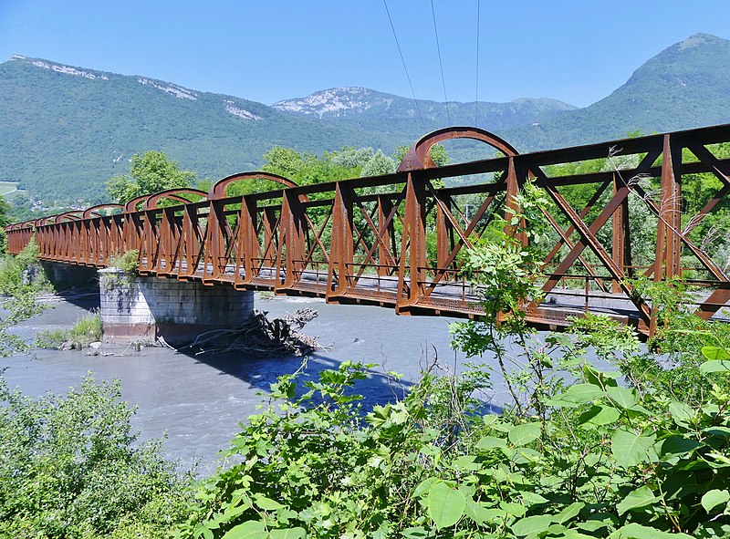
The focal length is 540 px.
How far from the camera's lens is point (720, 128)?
6805mm

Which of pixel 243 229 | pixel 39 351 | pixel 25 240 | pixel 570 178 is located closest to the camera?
pixel 570 178

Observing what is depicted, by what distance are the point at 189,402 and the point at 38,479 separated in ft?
34.6

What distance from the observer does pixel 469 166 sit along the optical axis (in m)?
10.1

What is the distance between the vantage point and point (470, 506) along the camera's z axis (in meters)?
2.01

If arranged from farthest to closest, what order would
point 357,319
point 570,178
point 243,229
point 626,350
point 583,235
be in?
point 357,319, point 243,229, point 570,178, point 583,235, point 626,350

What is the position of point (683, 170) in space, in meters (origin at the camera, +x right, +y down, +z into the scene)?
(5.14, -1.60, 8.64)

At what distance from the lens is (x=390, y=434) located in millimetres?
3092

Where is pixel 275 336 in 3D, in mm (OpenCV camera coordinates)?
(-4351, 3224, 25938)

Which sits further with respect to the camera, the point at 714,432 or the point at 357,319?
the point at 357,319

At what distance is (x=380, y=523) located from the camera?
105 inches

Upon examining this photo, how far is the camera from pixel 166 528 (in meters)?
6.97

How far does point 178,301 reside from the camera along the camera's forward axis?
90.6 ft

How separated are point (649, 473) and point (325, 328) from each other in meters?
29.3

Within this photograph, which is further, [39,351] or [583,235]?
[39,351]

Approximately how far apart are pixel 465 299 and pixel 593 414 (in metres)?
9.25

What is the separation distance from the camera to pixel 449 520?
179 cm

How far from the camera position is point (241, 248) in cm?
1852

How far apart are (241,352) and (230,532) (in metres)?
24.9

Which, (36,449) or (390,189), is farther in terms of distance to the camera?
(390,189)

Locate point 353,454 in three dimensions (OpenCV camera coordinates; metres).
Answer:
(-0.07, 1.21, 3.49)

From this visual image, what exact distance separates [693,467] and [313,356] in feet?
76.1

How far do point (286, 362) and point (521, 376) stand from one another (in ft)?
65.9
